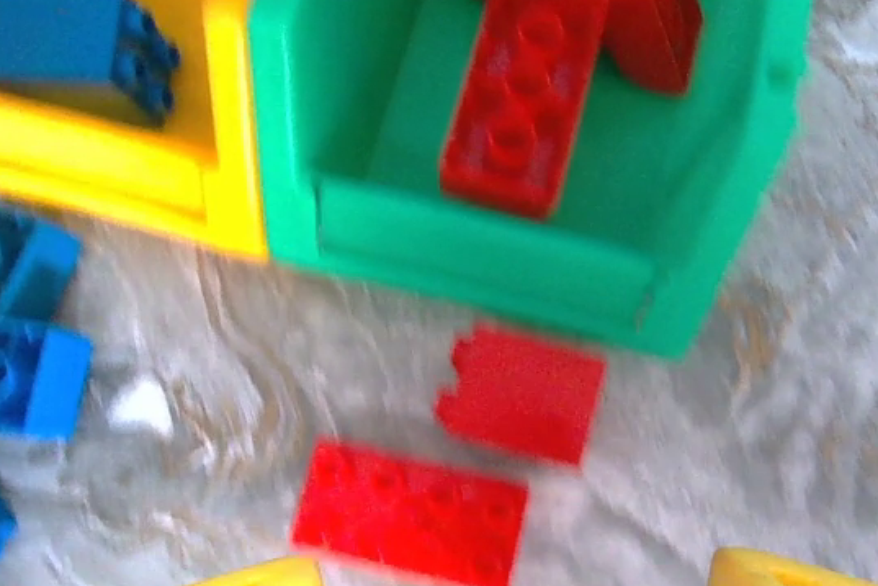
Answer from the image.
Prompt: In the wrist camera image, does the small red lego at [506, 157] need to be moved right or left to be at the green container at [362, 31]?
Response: Left

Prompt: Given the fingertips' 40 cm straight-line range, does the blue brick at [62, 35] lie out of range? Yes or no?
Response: No

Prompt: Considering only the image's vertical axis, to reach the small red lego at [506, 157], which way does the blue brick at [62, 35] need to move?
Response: Down

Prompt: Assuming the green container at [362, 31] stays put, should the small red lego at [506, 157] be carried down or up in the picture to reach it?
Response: Up

